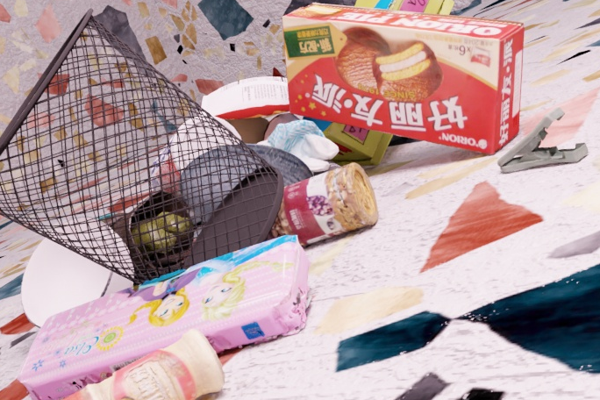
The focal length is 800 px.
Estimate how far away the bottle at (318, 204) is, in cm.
71.2
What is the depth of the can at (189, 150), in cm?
88.8
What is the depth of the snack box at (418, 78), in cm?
80.6
